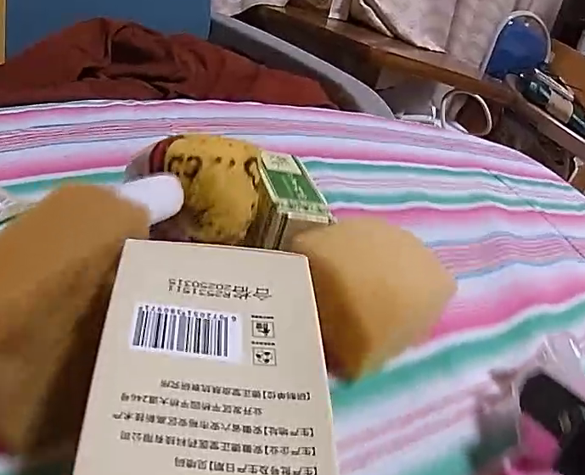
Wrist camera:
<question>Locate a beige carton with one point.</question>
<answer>x=204, y=437</answer>
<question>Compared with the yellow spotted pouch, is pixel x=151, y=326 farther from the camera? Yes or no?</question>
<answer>no</answer>
